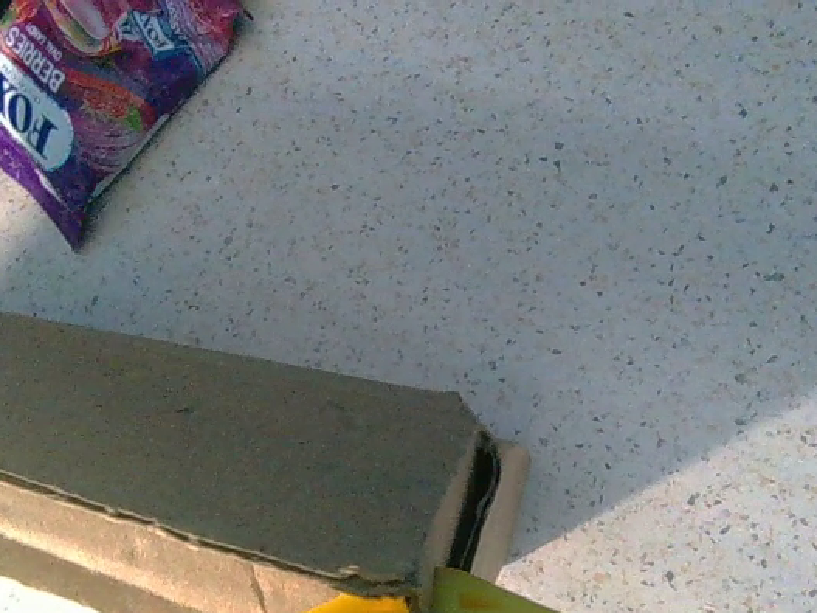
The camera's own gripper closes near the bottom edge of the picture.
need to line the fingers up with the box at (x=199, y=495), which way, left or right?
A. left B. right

A.

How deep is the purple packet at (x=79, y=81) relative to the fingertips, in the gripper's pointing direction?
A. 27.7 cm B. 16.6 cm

A.

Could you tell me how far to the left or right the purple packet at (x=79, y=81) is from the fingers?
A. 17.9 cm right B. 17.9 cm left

B.

